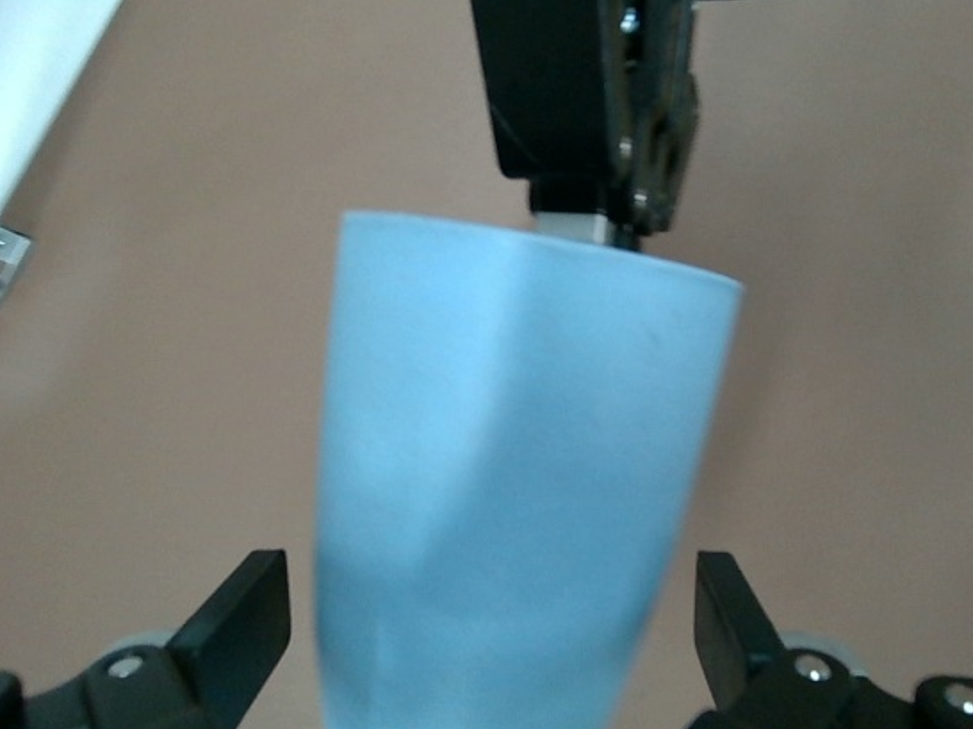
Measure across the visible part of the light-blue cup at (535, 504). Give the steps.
Actual span ~ 10.2 cm
Opposite edges: (319, 477), (679, 522)
Span in pixels = sqrt((679 - 319)**2 + (522 - 477)**2) = 363 px
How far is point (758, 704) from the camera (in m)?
0.095
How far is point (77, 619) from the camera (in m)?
0.480
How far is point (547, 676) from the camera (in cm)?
18.7
